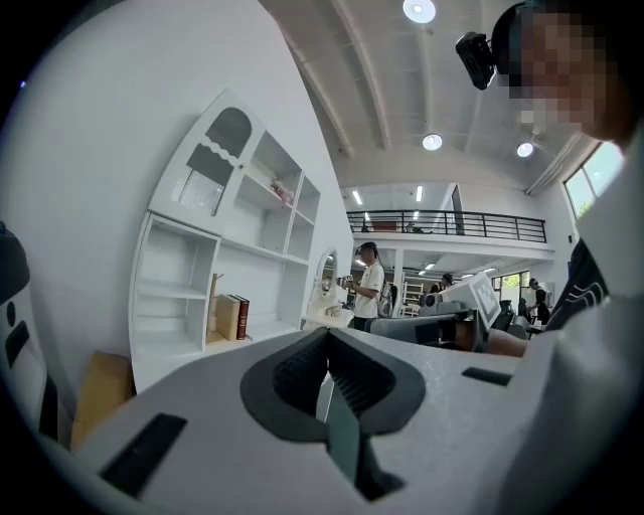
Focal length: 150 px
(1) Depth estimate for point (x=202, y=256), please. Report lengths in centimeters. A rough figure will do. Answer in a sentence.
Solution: From where the picture was taken, point (x=202, y=256) is about 58 centimeters away.
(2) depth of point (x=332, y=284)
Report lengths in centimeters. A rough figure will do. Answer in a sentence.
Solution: From the lens, point (x=332, y=284) is about 214 centimeters away.
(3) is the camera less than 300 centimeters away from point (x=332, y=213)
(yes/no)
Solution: yes
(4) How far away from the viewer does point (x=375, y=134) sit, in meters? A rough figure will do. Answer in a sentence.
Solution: The range from the camera to point (x=375, y=134) is 4.30 meters.
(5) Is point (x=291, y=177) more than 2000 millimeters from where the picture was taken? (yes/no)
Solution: no
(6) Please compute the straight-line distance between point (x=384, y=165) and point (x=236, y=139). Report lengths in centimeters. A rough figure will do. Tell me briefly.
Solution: Straight-line distance, point (x=384, y=165) to point (x=236, y=139): 587 centimeters.
